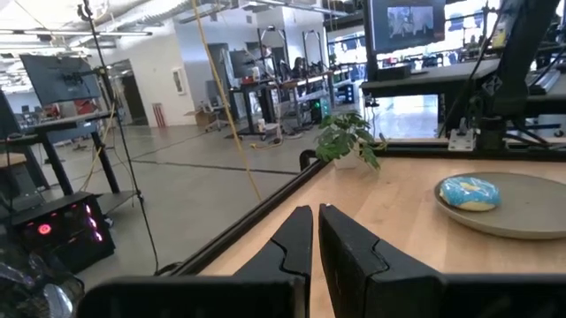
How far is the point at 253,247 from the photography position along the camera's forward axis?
44.9 centimetres

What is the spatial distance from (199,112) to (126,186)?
2.611 metres

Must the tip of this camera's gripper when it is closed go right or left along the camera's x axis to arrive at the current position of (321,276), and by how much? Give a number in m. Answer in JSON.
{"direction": "right", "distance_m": 0.036}

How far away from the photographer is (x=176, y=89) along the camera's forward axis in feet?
17.565

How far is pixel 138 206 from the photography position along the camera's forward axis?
8.507 feet

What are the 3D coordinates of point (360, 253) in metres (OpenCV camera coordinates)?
(0.018, 0.022, 0.068)

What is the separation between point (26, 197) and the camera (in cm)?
198.3

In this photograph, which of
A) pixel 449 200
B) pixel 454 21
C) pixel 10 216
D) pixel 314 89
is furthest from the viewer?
pixel 314 89

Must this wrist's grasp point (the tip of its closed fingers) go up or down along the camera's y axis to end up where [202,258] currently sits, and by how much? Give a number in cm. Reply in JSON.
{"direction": "down", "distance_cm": 12.6}

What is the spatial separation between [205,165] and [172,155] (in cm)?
89.2

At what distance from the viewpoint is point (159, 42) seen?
5102 mm

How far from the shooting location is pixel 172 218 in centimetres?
225.2

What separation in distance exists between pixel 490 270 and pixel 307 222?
0.347 m

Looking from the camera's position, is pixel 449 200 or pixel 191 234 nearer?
pixel 449 200

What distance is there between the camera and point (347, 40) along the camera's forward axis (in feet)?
14.837

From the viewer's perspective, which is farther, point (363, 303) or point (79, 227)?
point (79, 227)

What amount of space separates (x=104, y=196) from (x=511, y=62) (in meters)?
3.078

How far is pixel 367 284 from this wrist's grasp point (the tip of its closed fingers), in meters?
0.051

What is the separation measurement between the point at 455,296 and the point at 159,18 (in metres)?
5.928

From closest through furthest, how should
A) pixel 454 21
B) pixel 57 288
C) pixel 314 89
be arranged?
1. pixel 57 288
2. pixel 454 21
3. pixel 314 89

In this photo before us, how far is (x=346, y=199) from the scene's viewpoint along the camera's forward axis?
549 millimetres

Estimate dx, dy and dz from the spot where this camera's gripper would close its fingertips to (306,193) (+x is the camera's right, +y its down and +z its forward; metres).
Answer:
(0.034, 0.048, 0.490)

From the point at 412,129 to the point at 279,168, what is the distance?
1412 mm

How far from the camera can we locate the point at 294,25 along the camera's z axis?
500.8cm

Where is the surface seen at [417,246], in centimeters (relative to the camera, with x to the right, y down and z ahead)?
(18.1, 11.5, 38.8)

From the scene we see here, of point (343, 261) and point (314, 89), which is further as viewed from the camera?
point (314, 89)

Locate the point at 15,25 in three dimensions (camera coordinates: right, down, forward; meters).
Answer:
(-3.860, -1.953, 4.066)
